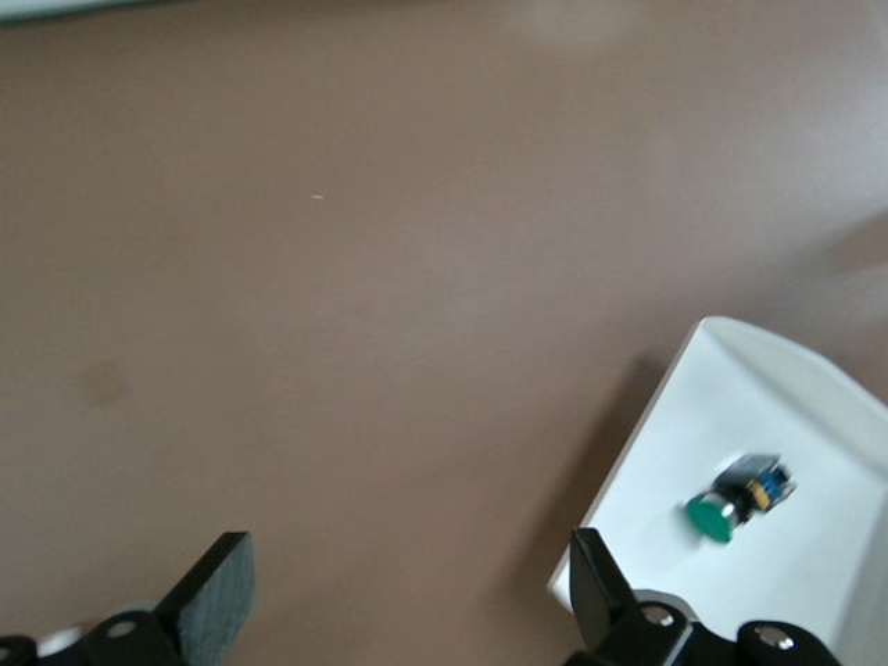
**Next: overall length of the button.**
~10.1 cm

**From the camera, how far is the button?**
~45.7 cm

